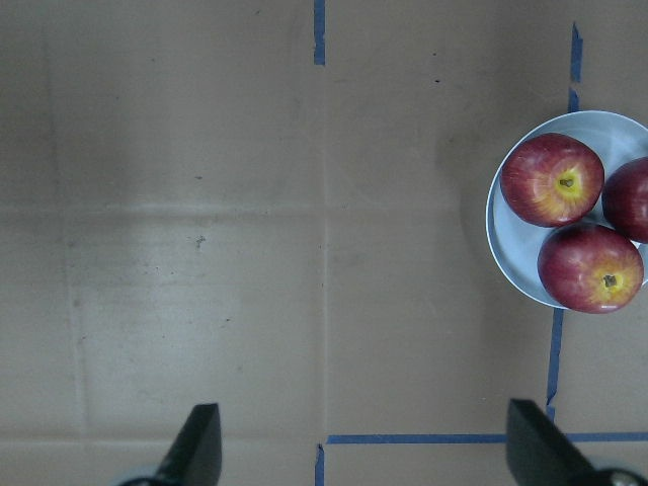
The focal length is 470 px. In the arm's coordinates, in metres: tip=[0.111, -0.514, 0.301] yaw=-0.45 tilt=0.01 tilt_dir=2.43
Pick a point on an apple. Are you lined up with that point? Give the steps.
Apple: at (552, 179)
Going straight down, the gripper lands at: (341, 274)
Error right in the image ≈ 0.169 m
Error up in the image ≈ 0.086 m
Image right, in the arm's axes = (cos(yaw), sin(yaw)) = (cos(-0.45), sin(-0.45)) = (0.900, -0.435)
Image up, in the arm's axes = (-sin(yaw), cos(yaw)) = (0.435, 0.900)
Move = error right × image right + error up × image up = 0.169 × (0.900, -0.435) + 0.086 × (0.435, 0.900) = (0.190, 0.004) m
Target = tip + move = (0.111, -0.514) + (0.190, 0.004) = (0.301, -0.510) m
Distance to move = √(0.190² + 0.004²) = 0.190 m
Lined up (within 0.02 m)? 0.190 ≥ 0.02, so no
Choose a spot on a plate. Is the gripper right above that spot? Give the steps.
Plate: at (620, 139)
Going straight down, the gripper lands at: (341, 274)
Error right in the image ≈ 0.261 m
Error up in the image ≈ 0.125 m
Image right, in the arm's axes = (cos(yaw), sin(yaw)) = (cos(-0.45), sin(-0.45)) = (0.900, -0.435)
Image up, in the arm's axes = (-sin(yaw), cos(yaw)) = (0.435, 0.900)
Move = error right × image right + error up × image up = 0.261 × (0.900, -0.435) + 0.125 × (0.435, 0.900) = (0.289, -0.001) m
Target = tip + move = (0.111, -0.514) + (0.289, -0.001) = (0.400, -0.515) m
Distance to move = √(0.289² + (-0.001)²) = 0.289 m
Lined up (within 0.02 m)? 0.289 ≥ 0.02, so no
